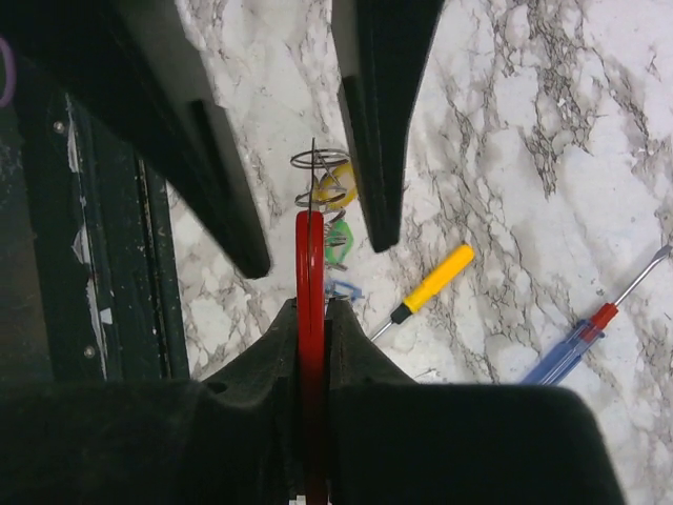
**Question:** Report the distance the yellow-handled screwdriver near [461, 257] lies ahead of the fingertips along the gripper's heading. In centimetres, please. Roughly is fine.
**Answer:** The yellow-handled screwdriver near [461, 257]: 17 centimetres.

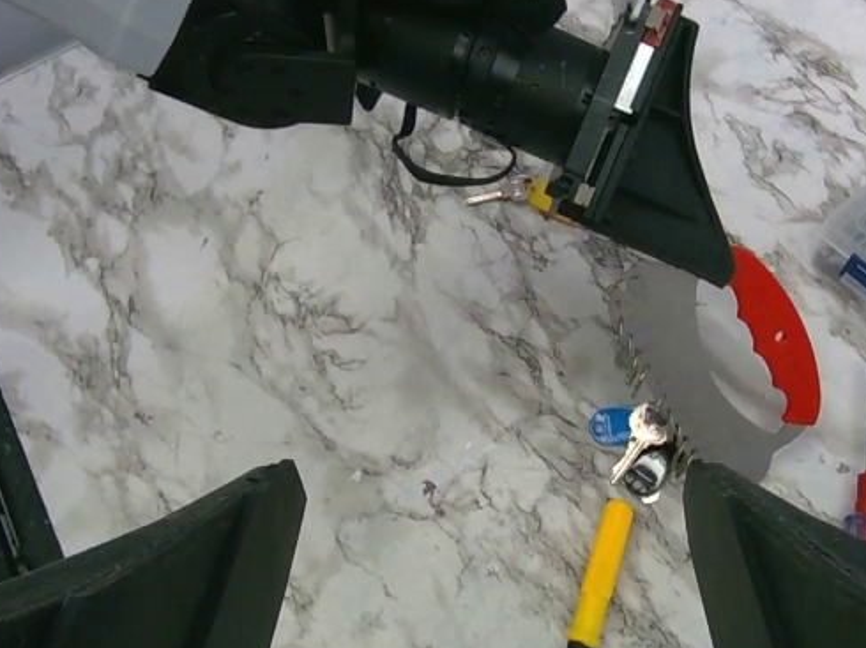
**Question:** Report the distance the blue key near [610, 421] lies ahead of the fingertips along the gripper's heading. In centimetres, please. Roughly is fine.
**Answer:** The blue key near [610, 421]: 17 centimetres.

